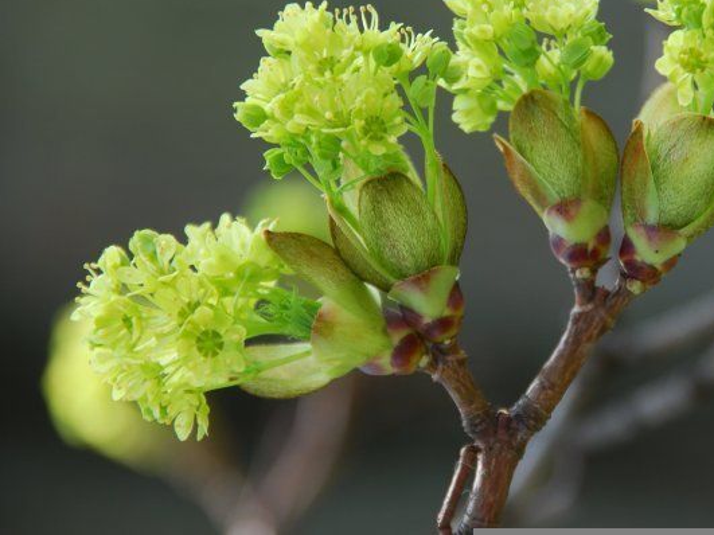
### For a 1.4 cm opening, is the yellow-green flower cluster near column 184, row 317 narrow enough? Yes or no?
no

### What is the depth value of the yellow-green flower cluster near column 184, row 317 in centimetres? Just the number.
24.9

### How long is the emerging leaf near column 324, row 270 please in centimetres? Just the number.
2.2

